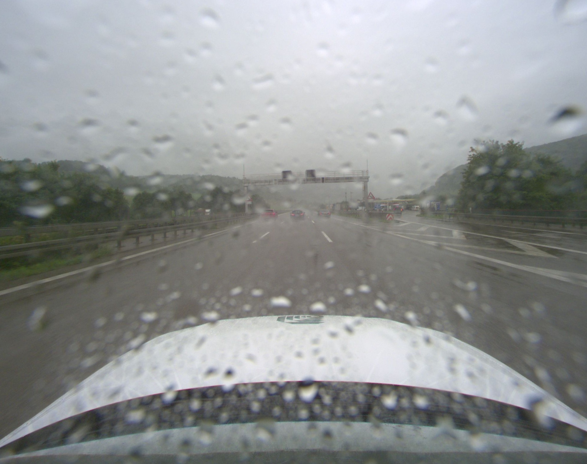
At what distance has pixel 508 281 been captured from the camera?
5.95 metres

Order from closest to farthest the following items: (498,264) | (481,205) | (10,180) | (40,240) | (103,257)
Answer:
(498,264), (40,240), (103,257), (481,205), (10,180)

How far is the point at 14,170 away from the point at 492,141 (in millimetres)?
62281

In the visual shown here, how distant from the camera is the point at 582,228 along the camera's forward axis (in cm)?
1659

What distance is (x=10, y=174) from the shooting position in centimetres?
3884

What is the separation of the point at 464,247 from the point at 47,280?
491 inches

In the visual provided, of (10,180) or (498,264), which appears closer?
(498,264)

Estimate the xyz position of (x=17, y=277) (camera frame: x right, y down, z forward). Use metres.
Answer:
(-6.67, 1.05, 7.15)

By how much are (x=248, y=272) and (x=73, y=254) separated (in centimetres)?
630

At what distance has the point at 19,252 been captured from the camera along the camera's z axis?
7572mm

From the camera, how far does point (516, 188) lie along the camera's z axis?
31.2 meters

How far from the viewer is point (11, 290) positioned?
597 centimetres

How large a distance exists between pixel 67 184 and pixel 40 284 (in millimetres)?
54781

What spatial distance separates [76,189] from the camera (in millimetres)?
50904

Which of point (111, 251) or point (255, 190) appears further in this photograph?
point (255, 190)

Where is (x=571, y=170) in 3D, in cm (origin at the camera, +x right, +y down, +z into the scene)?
(3609, -799, 3614)

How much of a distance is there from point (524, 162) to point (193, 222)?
34233 mm

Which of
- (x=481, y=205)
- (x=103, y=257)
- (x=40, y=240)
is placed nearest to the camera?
(x=40, y=240)

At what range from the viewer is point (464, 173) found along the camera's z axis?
35.5 meters

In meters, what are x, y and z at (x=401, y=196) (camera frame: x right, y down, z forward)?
(11.54, -3.79, 30.14)

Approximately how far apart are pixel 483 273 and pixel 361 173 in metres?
35.6

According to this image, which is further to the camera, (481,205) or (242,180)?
(242,180)

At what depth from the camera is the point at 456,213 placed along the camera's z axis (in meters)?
36.5
